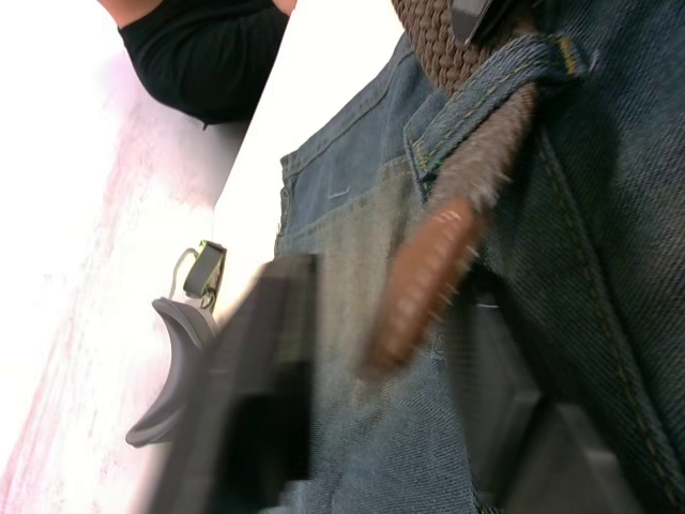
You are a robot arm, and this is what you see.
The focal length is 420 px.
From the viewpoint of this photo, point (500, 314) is 2.8 inches away.
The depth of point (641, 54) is 3.8 inches.
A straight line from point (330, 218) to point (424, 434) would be 5.7 inches long.
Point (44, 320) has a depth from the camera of 23.0 inches.
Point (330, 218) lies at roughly 10.1 inches from the camera.
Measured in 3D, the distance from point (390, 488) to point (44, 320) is 24.1 inches.
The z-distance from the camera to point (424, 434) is 5.7 inches.
